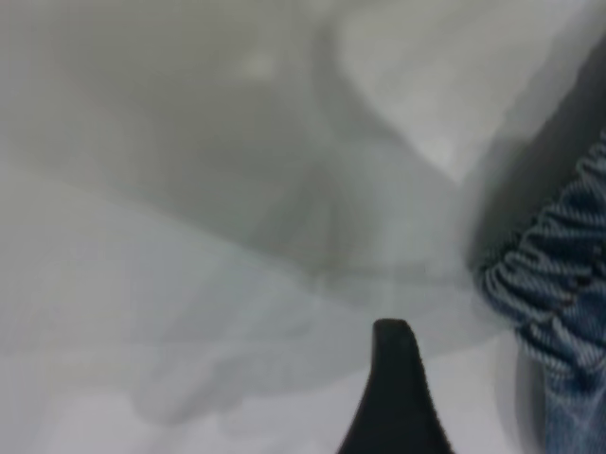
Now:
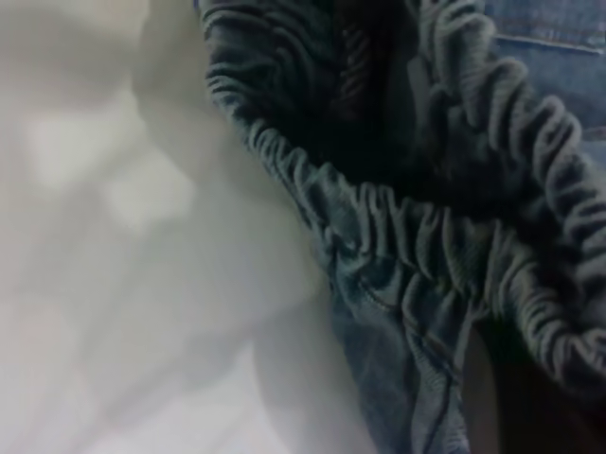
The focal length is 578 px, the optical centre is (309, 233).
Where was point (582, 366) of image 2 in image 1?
on the gripper
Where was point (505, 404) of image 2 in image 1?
on the gripper
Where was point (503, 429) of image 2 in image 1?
on the gripper
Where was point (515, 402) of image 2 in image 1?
on the gripper
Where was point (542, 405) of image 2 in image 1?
on the gripper
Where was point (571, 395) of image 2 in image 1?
on the gripper
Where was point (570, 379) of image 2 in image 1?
on the gripper
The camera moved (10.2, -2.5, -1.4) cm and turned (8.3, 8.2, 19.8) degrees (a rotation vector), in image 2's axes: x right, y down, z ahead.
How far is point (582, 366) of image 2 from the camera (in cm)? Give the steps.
In image 1: it moves with the camera, so can't triangulate
Depth ≈ 9.8 cm
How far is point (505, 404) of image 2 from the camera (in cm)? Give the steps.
In image 1: it moves with the camera, so can't triangulate
Depth ≈ 8.9 cm
